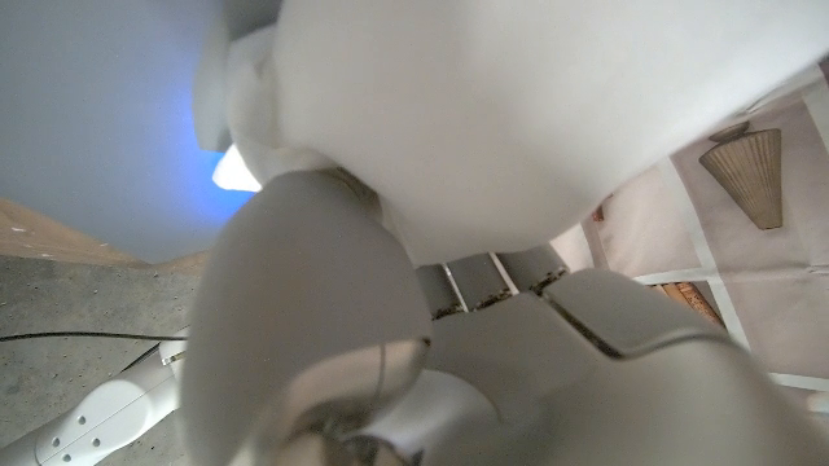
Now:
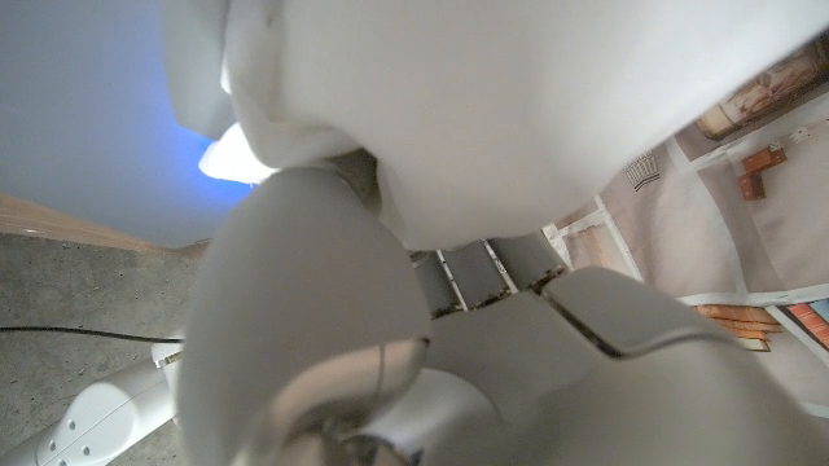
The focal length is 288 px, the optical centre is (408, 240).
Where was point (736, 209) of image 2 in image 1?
[594, 250]
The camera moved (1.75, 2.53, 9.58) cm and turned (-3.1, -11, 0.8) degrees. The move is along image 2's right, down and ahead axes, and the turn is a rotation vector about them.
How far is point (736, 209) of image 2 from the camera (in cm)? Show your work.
Same point in image 1: (594, 250)
Lens distortion: small
With the camera's turn undone = (594, 250) rotated by (3.1, 11, -0.8) degrees = (685, 231)
Disparity in x = 685 - 736 = -51 px
Pixels from centre = 685 - 408 = 277 px
Depth = (focal length * move right - pixels from centre * move ahead) / disparity = (288 * 1.75 - 277 * 9.58) / (-51) = (504 - 2653.66) / (-51) = -2149.66 / (-51) = 42.2 cm
